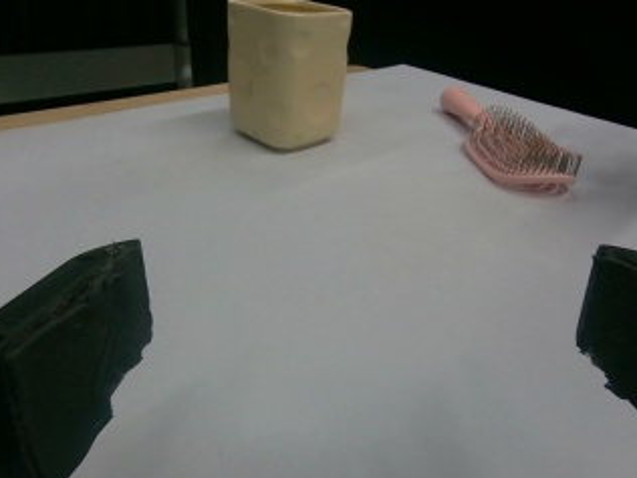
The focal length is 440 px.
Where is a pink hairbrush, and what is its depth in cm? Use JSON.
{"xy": [513, 154], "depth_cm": 38.5}
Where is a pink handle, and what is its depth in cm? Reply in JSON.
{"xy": [460, 105], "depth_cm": 48.1}
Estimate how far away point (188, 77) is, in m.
1.78
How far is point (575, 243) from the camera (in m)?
0.30
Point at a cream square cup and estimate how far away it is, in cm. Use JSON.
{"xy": [289, 35], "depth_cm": 32.2}
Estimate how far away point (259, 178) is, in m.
0.34
